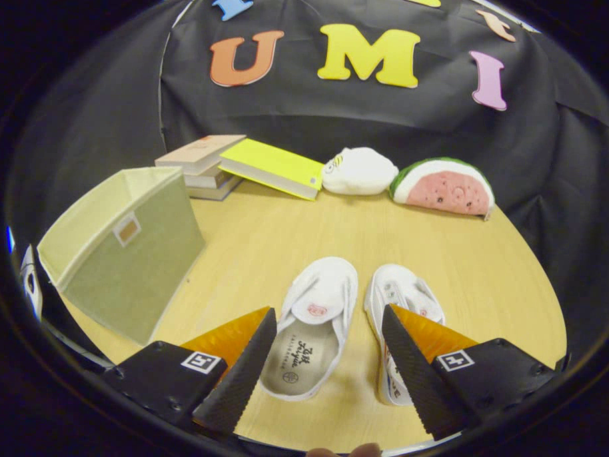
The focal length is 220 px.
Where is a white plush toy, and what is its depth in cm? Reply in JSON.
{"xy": [359, 170], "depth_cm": 50.1}
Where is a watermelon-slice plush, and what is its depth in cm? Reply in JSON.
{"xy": [443, 187], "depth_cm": 45.6}
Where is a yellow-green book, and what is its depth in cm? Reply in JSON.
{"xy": [274, 167], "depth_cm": 49.9}
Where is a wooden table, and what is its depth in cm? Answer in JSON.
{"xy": [464, 257], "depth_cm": 35.4}
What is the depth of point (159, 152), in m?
0.726
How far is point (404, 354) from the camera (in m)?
0.091
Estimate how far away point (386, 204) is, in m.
0.507
